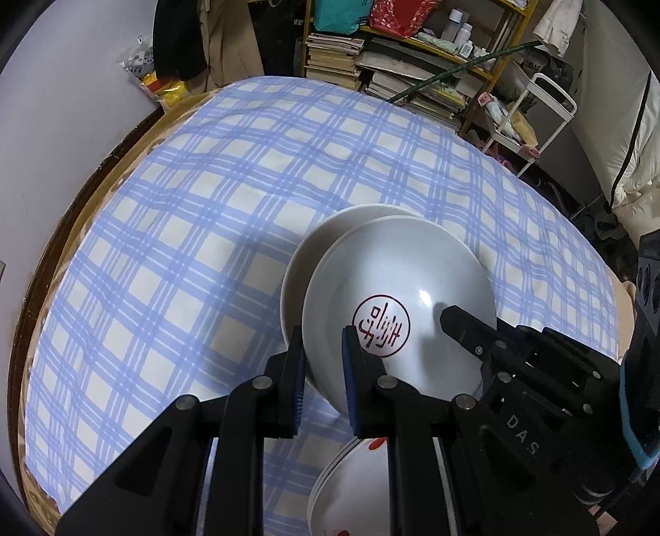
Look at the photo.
[request] Estimate the camera's range to the spot at (221, 339).
A) 34.4 centimeters B) 65.3 centimeters C) 18.1 centimeters
[reply] C
[request] Depth estimate for the spot at (446, 356), please.
A) 7.3 centimeters B) 14.4 centimeters
[reply] B
[request] The spot at (198, 157) or the spot at (266, 419): which one is nearer the camera?
A) the spot at (198, 157) B) the spot at (266, 419)
[reply] B
[request] At what distance from the camera does the spot at (389, 356) appear?
A) 15.1 centimeters B) 7.3 centimeters
[reply] A
[request] What is the distance between the camera and the spot at (491, 393)?
A) 18.0 centimeters B) 8.4 centimeters C) 3.9 centimeters
[reply] B
[request] Is the separation between the spot at (168, 303) and the camera under 30 centimeters?
A) No B) Yes
[reply] B
